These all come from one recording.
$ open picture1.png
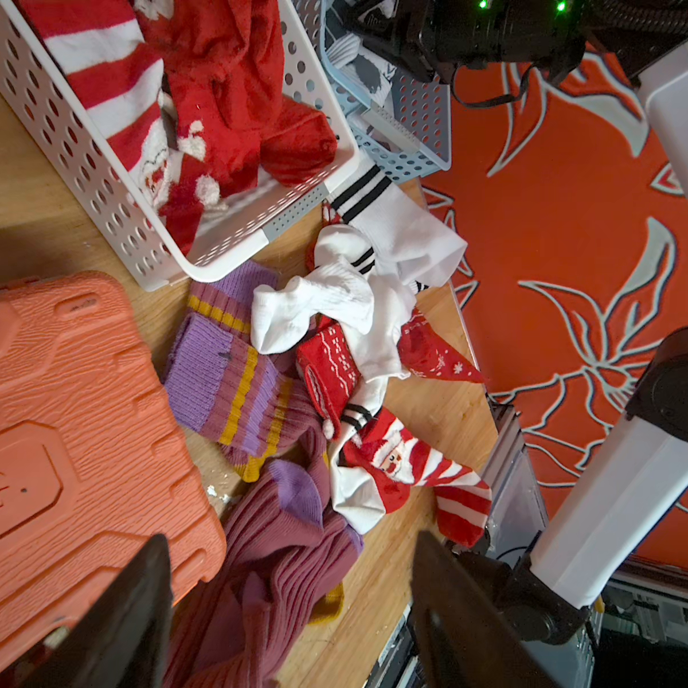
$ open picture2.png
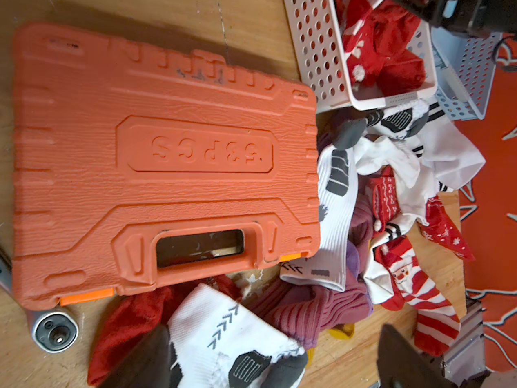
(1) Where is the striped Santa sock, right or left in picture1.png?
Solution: left
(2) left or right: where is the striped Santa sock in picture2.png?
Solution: right
